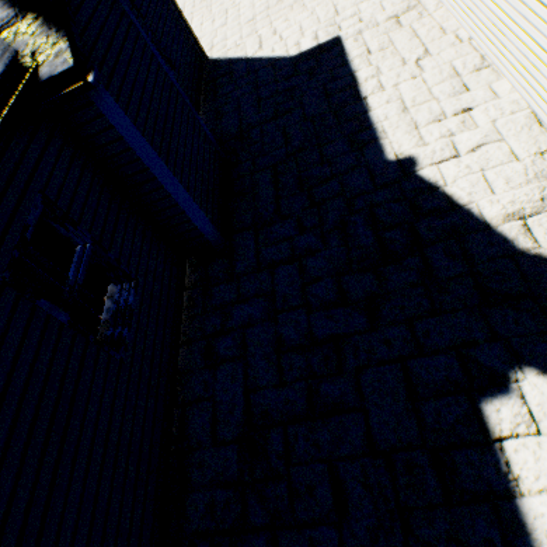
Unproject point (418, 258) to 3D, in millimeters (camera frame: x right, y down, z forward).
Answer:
(1555, -200, 5036)

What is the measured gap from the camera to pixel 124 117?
4.54 m

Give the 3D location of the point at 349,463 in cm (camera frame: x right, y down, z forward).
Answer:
(64, 161, 426)

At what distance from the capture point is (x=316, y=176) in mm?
6353

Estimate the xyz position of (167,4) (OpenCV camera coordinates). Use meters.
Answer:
(-2.24, -5.70, 8.65)

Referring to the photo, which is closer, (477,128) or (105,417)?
(105,417)

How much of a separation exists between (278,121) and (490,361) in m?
4.98

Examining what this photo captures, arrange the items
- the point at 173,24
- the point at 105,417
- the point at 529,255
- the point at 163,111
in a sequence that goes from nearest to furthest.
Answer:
1. the point at 105,417
2. the point at 529,255
3. the point at 163,111
4. the point at 173,24

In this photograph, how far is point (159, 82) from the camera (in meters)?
5.70

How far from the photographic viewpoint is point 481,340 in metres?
4.36

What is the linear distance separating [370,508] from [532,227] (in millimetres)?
3051

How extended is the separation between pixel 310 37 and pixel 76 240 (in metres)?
6.65

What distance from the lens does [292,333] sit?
516 centimetres

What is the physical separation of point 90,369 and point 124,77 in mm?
3188

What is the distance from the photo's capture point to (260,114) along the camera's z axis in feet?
25.5

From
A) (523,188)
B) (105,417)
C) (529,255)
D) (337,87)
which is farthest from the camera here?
(337,87)

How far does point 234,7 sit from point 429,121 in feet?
25.5

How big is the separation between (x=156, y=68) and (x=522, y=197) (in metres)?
4.75

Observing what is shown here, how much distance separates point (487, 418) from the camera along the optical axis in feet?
13.2

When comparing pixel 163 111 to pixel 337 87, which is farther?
pixel 337 87

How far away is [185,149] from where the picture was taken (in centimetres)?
596

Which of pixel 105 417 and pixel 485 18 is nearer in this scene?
pixel 105 417

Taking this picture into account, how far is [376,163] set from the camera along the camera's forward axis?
19.8 feet
